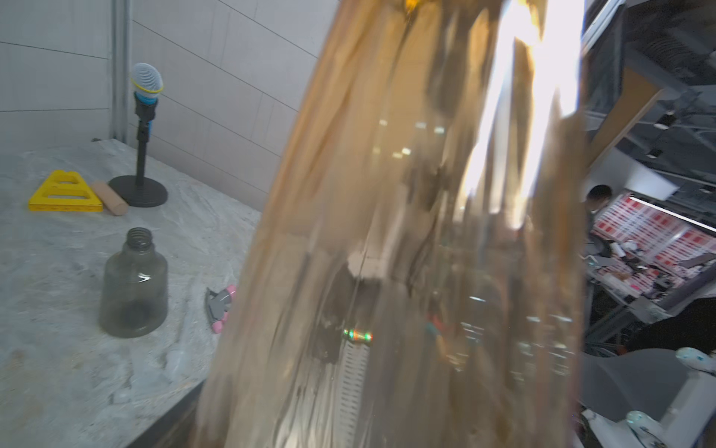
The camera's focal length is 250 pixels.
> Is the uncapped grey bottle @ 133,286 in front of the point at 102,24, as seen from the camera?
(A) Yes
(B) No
(A) Yes
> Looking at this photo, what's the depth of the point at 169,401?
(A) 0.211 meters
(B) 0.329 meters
(B) 0.329 meters
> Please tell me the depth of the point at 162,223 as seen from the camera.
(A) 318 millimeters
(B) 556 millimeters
(B) 556 millimeters
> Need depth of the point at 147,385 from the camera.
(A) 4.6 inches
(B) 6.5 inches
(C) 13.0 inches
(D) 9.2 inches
(C) 13.0 inches
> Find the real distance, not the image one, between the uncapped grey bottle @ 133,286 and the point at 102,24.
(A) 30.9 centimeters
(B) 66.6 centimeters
(B) 66.6 centimeters
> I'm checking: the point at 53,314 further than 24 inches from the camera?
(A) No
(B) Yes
(A) No
